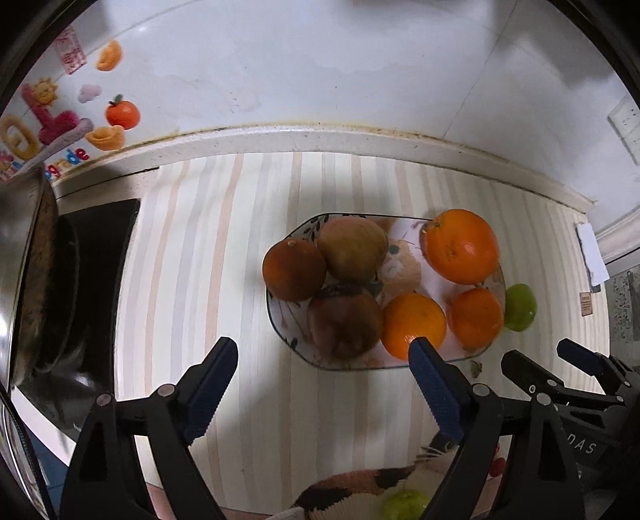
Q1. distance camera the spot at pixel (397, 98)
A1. 22.5 centimeters.

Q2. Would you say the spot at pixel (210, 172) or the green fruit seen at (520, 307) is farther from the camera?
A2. The spot at pixel (210, 172).

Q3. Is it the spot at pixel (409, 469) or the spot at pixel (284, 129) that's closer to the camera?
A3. The spot at pixel (409, 469).

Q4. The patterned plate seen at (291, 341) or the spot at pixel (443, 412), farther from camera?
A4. The patterned plate seen at (291, 341).

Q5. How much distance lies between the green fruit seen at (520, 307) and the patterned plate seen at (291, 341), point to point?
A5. 26.5 centimeters.

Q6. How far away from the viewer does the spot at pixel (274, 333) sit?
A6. 24.1 centimeters.

